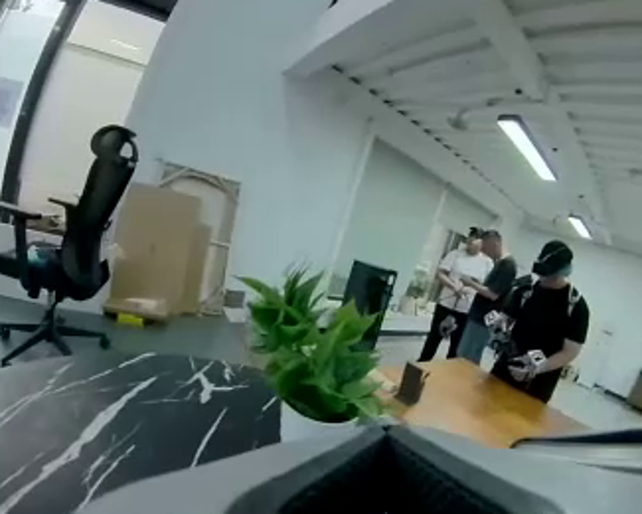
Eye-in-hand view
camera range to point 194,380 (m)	0.51
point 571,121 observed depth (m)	2.03
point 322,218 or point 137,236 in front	point 137,236
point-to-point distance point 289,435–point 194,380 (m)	0.24
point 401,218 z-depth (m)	4.12
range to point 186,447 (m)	0.35
